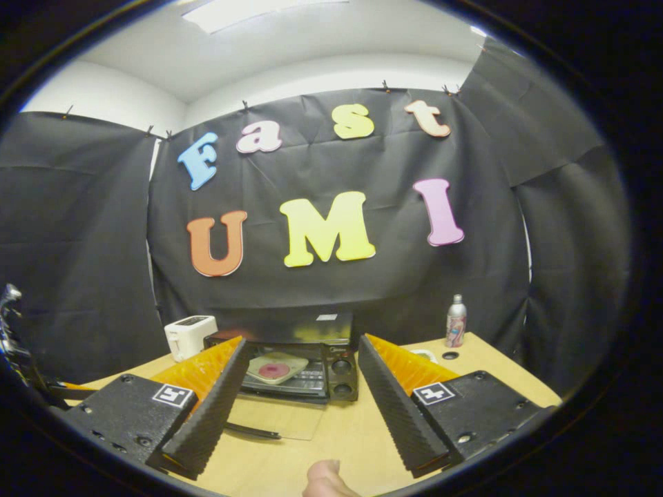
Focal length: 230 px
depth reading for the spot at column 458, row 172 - 807 mm
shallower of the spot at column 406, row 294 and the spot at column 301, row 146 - the spot at column 406, row 294
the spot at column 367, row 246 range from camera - 856 mm
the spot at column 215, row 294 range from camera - 893 mm
